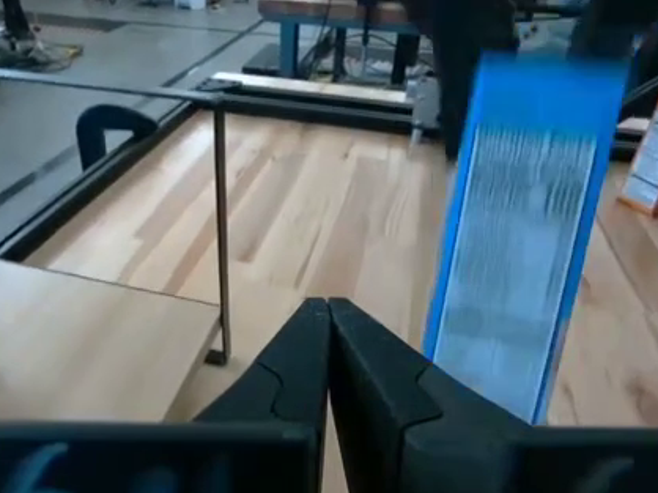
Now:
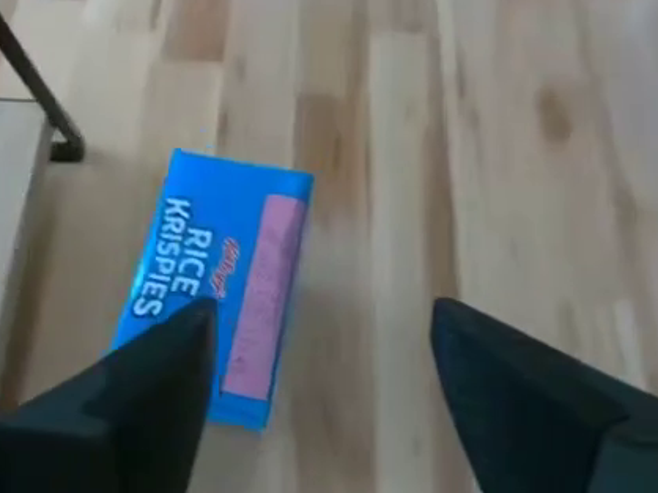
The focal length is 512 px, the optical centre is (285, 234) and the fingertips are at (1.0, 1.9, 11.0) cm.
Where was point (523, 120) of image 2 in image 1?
[616, 399]
